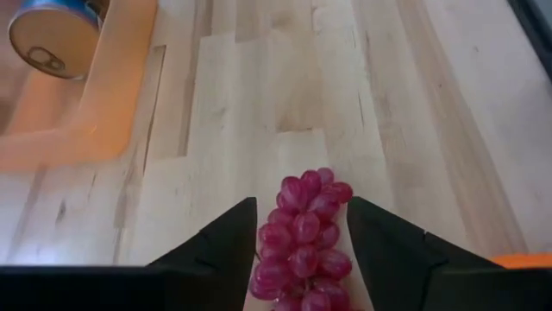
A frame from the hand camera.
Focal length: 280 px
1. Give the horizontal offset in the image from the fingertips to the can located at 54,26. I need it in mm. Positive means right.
-242
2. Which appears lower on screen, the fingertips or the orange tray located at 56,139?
The fingertips
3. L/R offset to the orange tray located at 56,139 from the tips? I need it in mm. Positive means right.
-200
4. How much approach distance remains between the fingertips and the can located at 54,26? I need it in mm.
217
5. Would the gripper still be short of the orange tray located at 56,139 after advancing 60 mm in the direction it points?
Yes
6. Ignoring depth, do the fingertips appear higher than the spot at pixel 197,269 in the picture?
Yes
